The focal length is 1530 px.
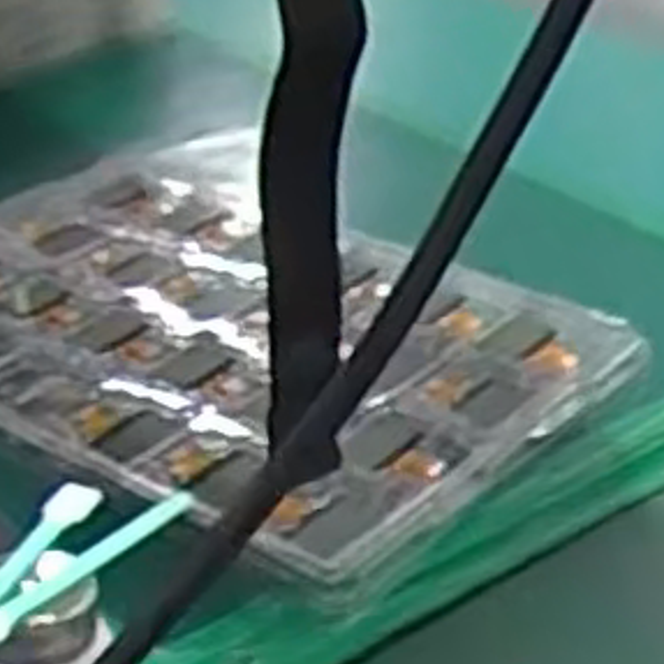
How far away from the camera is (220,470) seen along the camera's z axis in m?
0.661

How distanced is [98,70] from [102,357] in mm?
424

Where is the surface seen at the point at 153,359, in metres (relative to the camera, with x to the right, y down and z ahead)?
(-0.086, 0.014, 0.741)

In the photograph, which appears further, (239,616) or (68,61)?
(68,61)

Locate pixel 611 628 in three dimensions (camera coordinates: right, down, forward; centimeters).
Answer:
(11.5, 12.2, 63.1)

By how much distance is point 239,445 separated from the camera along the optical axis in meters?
0.675

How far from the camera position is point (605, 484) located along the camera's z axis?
2.292 feet

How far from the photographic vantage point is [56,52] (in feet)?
3.628

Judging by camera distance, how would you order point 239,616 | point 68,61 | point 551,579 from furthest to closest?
point 68,61 > point 551,579 > point 239,616

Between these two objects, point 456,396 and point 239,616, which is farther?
point 456,396

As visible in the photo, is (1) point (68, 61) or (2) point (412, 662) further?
(1) point (68, 61)

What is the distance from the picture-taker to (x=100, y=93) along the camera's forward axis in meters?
1.111

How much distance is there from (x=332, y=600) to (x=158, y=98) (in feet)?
1.911

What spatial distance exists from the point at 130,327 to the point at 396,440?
0.156 metres

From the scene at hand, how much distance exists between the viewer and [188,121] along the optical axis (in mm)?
1045

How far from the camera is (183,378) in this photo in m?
0.721

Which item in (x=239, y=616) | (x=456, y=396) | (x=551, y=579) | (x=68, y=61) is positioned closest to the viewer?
(x=239, y=616)

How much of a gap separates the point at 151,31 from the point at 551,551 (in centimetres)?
60.4

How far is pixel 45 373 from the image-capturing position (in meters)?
0.733

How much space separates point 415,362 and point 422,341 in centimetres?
2.5

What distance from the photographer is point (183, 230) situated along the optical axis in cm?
87.7

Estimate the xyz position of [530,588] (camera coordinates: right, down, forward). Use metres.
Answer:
(0.084, 0.109, 0.647)
